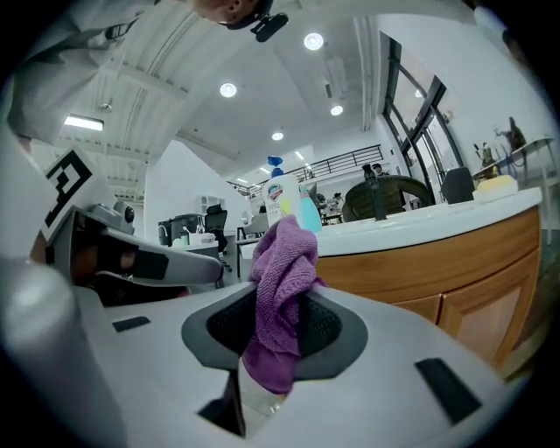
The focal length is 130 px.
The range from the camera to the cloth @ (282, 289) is 2.9in.
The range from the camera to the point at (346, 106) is 153.6in.
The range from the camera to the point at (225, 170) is 235.0in.
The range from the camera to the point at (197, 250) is 29.9in.
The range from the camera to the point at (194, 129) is 159.7in.
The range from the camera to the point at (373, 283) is 5.3in.
